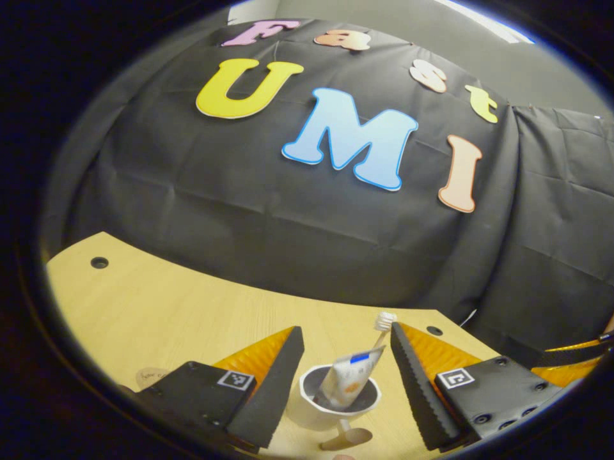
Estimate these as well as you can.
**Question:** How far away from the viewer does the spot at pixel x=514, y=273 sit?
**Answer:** Roughly 65.1 centimeters.

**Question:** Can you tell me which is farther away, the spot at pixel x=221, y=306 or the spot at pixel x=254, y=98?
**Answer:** The spot at pixel x=254, y=98.

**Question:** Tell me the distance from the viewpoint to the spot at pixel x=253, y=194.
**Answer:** Roughly 64.3 centimeters.

